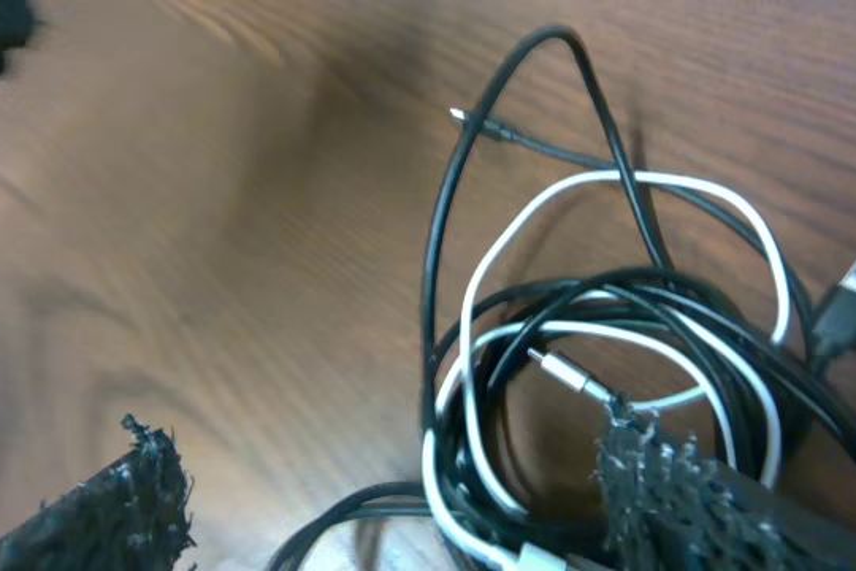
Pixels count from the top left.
distance, fingertips to the plug seen at (853,303):
0.182 metres
